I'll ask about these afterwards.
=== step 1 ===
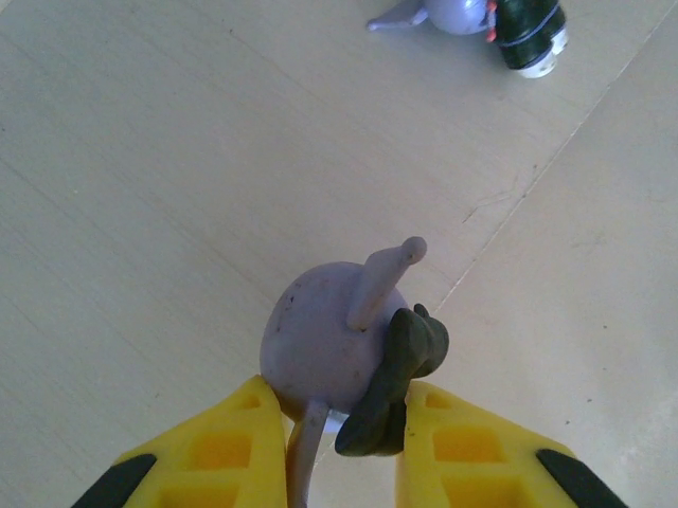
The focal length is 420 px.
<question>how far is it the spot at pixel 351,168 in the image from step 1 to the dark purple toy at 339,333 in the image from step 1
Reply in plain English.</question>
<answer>It comes to 7.4 centimetres.</answer>
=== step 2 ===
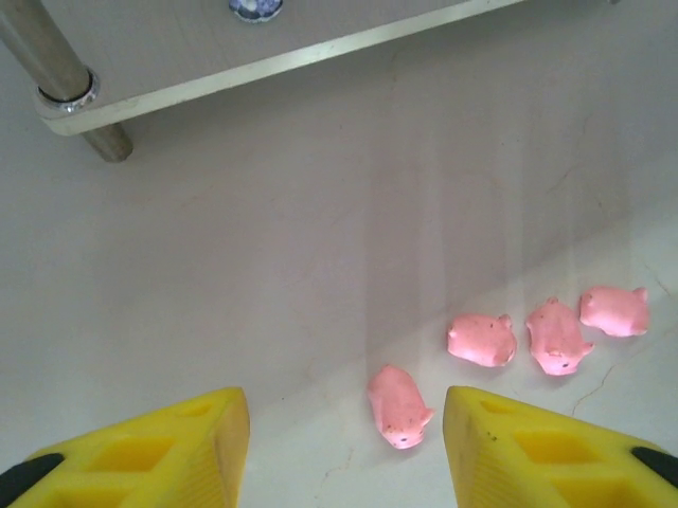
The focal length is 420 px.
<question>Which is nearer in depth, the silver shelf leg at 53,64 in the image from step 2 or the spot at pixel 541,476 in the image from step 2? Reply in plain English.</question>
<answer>The closer one is the spot at pixel 541,476 in the image from step 2.</answer>
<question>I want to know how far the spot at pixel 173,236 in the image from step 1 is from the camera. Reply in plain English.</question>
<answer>Around 14.2 centimetres.</answer>
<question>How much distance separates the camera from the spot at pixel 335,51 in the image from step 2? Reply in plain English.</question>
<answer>Approximately 26.5 centimetres.</answer>
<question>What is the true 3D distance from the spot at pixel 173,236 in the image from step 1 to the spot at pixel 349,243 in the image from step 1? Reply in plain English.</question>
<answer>~6.0 centimetres</answer>
